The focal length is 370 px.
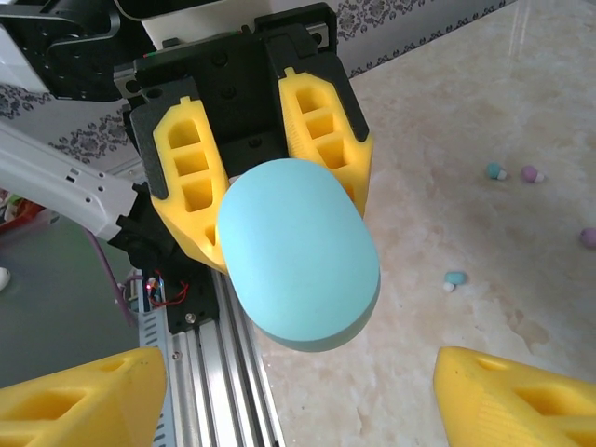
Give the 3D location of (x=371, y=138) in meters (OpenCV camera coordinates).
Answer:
(0.026, -0.032, 0.130)

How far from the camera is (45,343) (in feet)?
1.77

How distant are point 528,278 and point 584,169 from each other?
17.2 cm

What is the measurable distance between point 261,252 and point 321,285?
1.8 centimetres

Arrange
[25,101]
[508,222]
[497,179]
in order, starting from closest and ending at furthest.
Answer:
[508,222] < [497,179] < [25,101]

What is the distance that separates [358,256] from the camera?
9.5cm

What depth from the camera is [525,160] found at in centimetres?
48.1

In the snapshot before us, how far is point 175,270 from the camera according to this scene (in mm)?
496

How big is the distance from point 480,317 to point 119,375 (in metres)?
0.40

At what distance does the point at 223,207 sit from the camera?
4.30 inches

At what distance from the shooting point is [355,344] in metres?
0.41

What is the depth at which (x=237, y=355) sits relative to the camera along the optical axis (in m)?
0.45

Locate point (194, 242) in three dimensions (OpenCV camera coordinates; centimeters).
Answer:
(-3.4, 0.5, 11.9)

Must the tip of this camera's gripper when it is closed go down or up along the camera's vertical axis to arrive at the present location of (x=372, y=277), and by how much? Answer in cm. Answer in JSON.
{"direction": "up", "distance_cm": 2.3}

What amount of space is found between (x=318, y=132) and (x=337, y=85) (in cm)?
1.9

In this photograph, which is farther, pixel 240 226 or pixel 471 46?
pixel 471 46

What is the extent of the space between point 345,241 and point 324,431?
1.133 ft

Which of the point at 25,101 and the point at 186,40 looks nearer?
the point at 186,40

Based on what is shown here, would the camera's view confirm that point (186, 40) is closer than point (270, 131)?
Yes

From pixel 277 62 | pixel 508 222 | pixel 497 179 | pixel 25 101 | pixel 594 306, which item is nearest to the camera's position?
pixel 277 62

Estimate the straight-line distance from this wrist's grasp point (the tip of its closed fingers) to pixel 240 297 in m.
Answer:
0.02

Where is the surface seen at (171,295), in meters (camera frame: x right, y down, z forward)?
(-0.177, 0.095, 0.511)

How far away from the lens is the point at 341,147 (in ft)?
0.43

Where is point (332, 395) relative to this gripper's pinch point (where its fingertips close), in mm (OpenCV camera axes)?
(37, 144, 297)

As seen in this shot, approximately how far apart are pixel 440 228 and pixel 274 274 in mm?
412

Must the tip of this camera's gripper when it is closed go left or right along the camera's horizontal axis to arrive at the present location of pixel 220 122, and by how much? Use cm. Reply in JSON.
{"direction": "left", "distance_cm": 3.7}

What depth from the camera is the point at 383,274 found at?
1.481 feet
